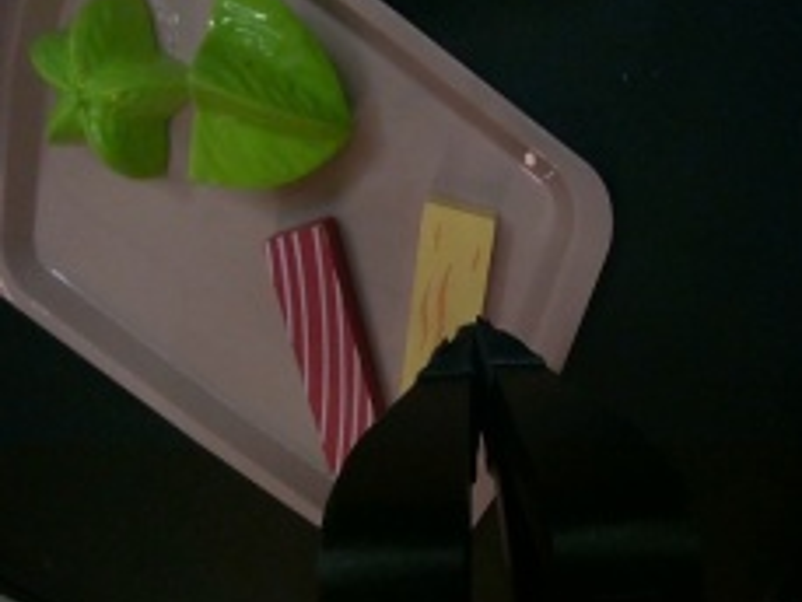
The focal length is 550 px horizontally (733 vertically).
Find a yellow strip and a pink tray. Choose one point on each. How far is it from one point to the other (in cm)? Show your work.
Yellow strip: pixel (450, 278), depth ≈ 19.2 cm
Pink tray: pixel (141, 260), depth ≈ 21.9 cm
Offset in the image plane ≈ 12.4 cm
Depth offset = 21.9 - 19.2 = 2.7 cm
Total distance = √(offset in the image plane² + depth offset²) = √(12.4² + 2.7²) = 12.7 cm
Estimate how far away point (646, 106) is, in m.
0.180
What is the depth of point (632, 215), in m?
0.188
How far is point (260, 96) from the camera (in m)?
0.163
